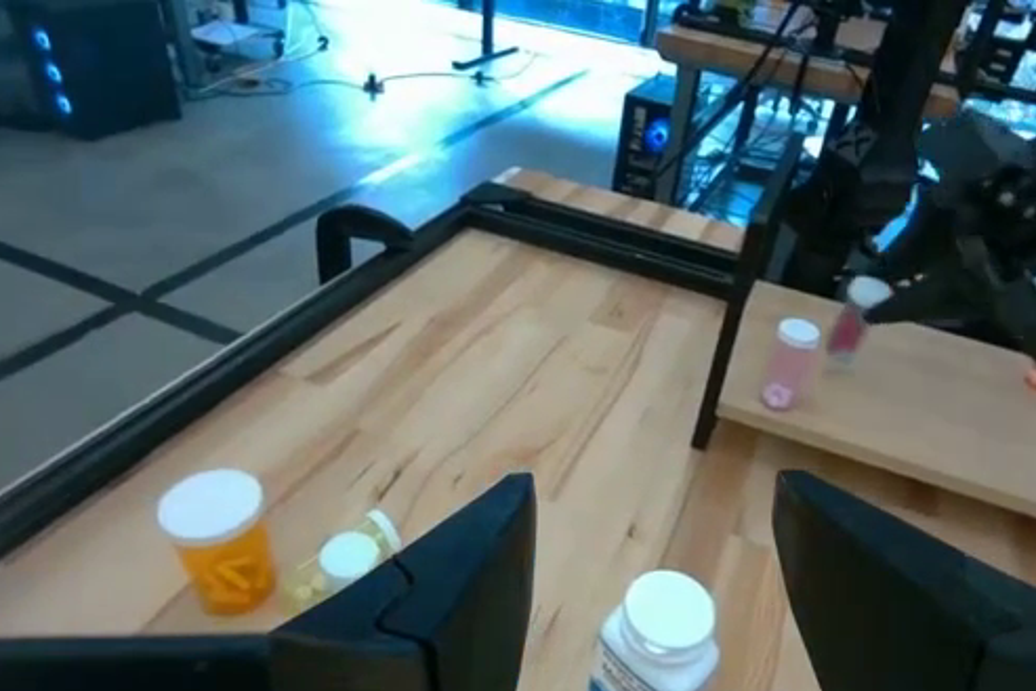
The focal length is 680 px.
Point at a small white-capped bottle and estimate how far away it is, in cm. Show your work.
Position in the image: (658, 652)
Edge pixels: (601, 632), (705, 684)
Span in pixels = sqrt((705 - 601)**2 + (684 - 632)**2) = 116 px
Actual span ~ 4.9 cm
Depth = focal length * actual span / span in pixels = 680 * 4.9 / 116 = 28.7 cm
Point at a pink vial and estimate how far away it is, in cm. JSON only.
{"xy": [799, 334], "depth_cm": 43.9}
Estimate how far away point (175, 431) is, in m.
0.443
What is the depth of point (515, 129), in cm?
345.1
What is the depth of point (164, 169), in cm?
266.7
